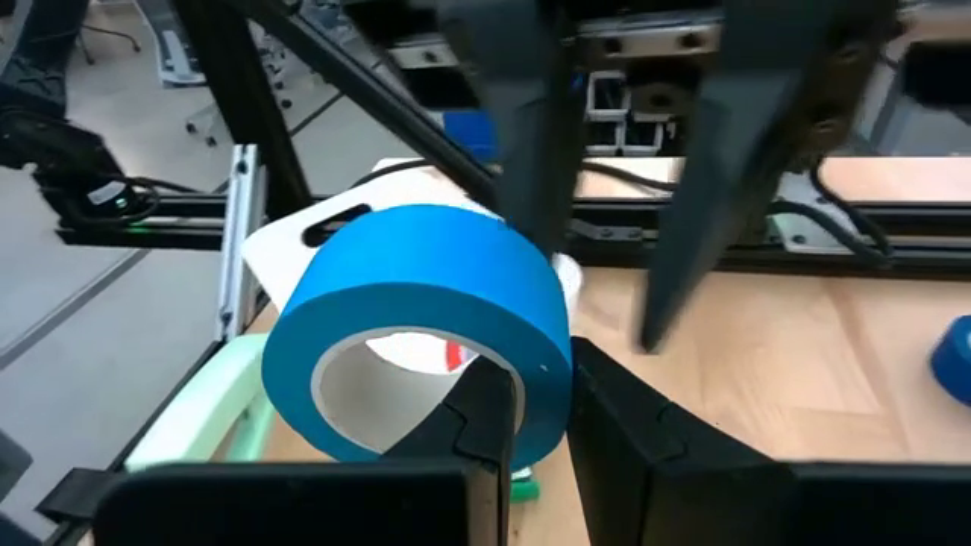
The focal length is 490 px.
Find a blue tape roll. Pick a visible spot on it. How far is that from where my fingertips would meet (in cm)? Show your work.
Where the fingertips would meet: pixel (536, 359), depth ≈ 10.9 cm
Blue tape roll: pixel (427, 267), depth ≈ 8.4 cm
Forward = object depth - fingertip depth = 8.4 - 10.9 = -2.5 cm
Right of the fingertips ≈ -2.1 cm
Down from the fingertips ≈ -2.0 cm
Distance = sqrt(forward^2 + right^2 + down^2) = sqrt((-2.5)^2 + (-2.1)^2 + (-2.0)^2) = 3.8 cm
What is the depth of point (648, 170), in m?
0.484
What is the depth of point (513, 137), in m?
0.124
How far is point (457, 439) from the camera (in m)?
0.063
